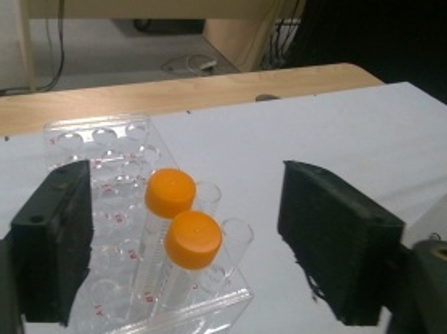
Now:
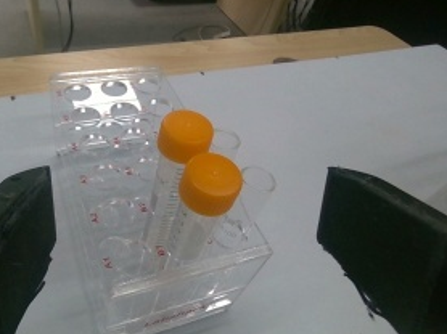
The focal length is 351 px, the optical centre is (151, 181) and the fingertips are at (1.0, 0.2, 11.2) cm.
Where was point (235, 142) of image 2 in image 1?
[216, 194]
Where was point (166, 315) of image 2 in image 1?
out of view
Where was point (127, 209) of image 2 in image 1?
[117, 255]
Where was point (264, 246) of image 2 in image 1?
[246, 290]
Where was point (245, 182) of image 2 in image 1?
[225, 234]
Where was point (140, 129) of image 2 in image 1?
[129, 175]
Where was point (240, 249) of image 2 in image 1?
[224, 293]
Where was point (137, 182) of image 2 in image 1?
[127, 229]
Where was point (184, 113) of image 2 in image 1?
[168, 171]
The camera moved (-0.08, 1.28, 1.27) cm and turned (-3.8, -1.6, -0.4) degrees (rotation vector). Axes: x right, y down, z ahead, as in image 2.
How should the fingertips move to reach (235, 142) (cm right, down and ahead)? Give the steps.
Match in image 1: (216, 194)
Lens distortion: small
With the camera's turn undone = (216, 194) rotated by (3.8, 1.6, 0.4) degrees = (226, 171)
Disparity in y = 171 - 142 = 29 px
Pixels from centre = 171 - 181 = -10 px
Depth = (focal length × move down - pixels from centre × move ahead) / disparity = (351 × 1.28 - (-10) × 1.27) / 29 = (449.28 - (-12.7)) / 29 = 461.98 / 29 = 15.9 cm
Right of the camera = (x - centre x) × depth / focal length = (235 - 151) × 15.9 / 351 = 3.8 cm
Down from the camera = (y - centre y) × depth / focal length = (142 - 181) × 15.9 / 351 = -1.8 cm
Offset = (right, down, depth) - fingertips = (3.8, -1.8, 15.9) - (1.0, 0.2, 11.2) = (2.8, -2.0, 4.7) cm
If I closed now, would that point be between the fingertips? no
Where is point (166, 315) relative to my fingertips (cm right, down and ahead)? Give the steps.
Match in image 1: out of view, so can't triangulate
Depth by eye ≈ 18.2 cm
Right of the camera = (x - centre x) × depth / focal length = (166 - 151) × 18.2 / 351 = 0.8 cm
Down from the camera = (y - centre y) × depth / focal length = (315 - 181) × 18.2 / 351 = 6.9 cm
Offset = (right, down, depth) - fingertips = (0.8, 6.9, 18.2) - (1.0, 0.2, 11.2) = (-0.2, 6.7, 7.0) cm
If I closed now, would that point be between the fingertips? no
